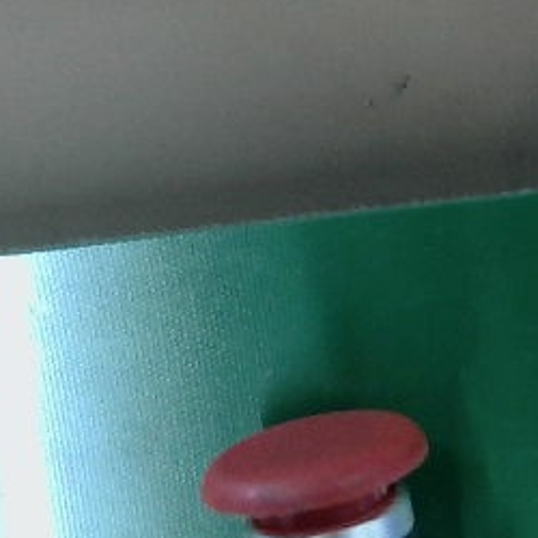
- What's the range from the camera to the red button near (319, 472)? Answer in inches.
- 6.7 inches
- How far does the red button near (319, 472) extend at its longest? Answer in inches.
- 1.6 inches
